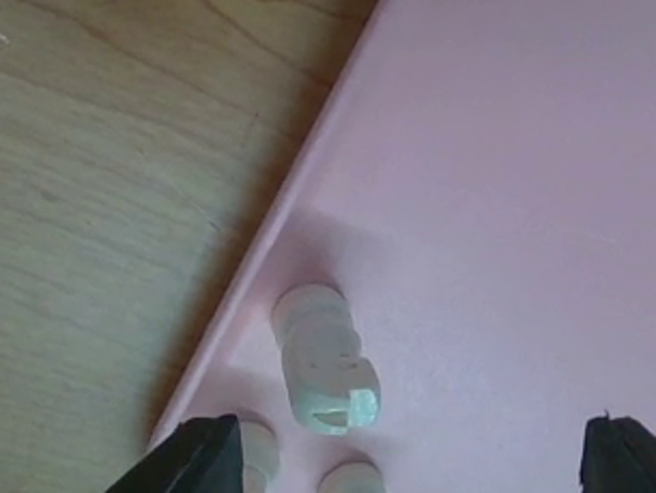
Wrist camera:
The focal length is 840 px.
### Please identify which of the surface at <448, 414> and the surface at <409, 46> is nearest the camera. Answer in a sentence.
I'd say the surface at <409, 46>.

